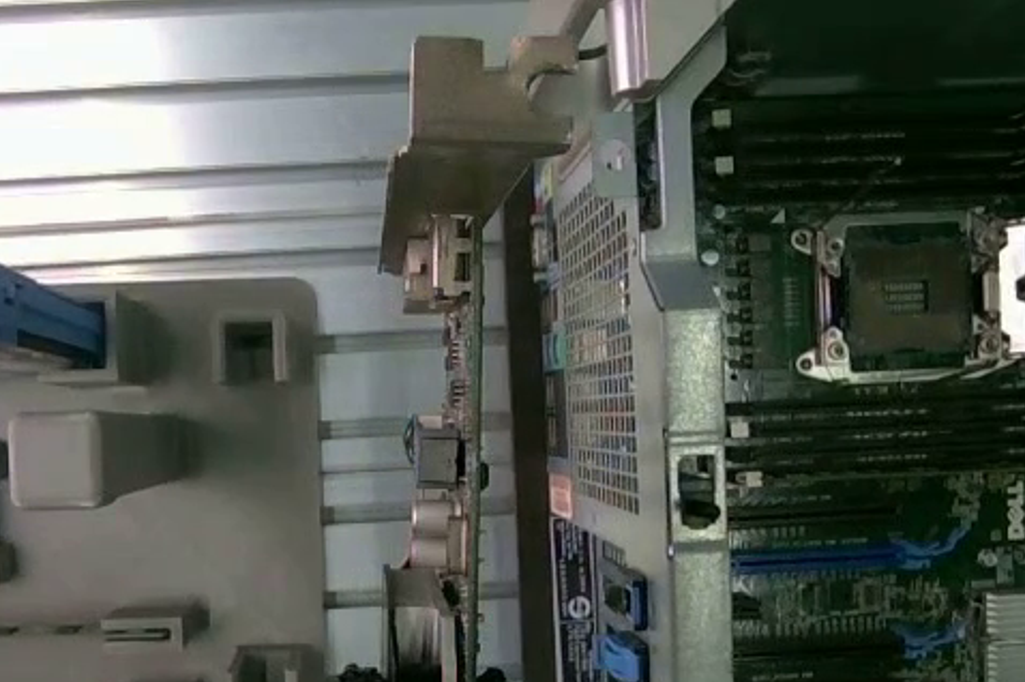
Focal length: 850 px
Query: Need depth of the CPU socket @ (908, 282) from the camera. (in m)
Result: Around 0.376 meters.
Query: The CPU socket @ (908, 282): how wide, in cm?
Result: That'd be about 8.3 centimeters.
